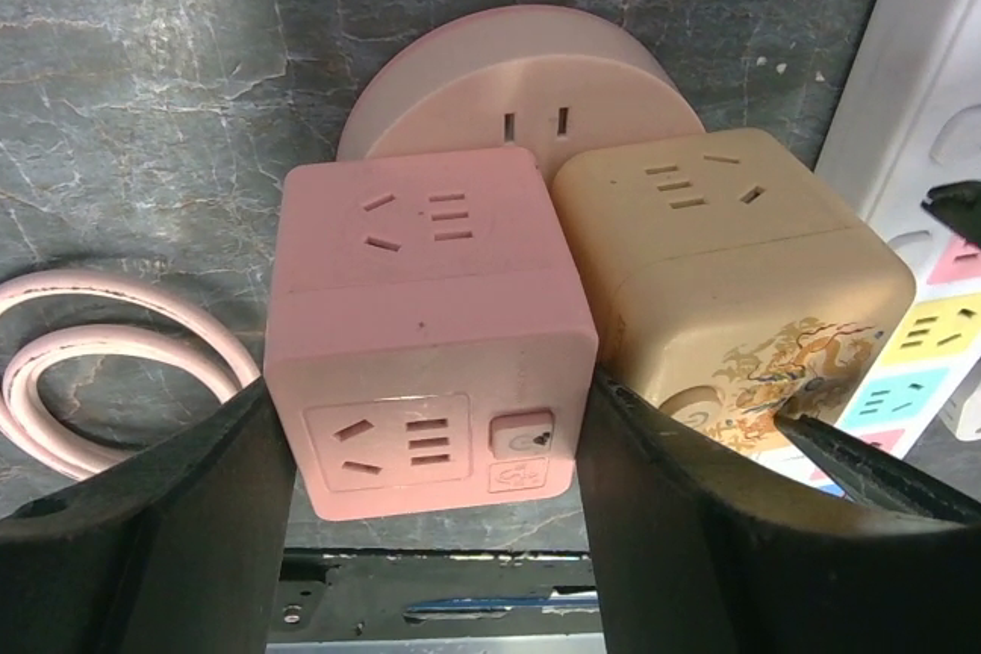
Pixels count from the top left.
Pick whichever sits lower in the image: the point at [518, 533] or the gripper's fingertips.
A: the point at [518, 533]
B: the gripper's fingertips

A

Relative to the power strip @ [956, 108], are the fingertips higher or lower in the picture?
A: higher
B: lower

B

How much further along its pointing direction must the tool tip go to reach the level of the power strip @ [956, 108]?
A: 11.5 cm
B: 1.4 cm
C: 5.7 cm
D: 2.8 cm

C

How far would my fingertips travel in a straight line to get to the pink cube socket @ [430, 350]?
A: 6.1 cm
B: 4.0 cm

B

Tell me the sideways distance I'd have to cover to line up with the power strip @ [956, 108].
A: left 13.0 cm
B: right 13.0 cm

B

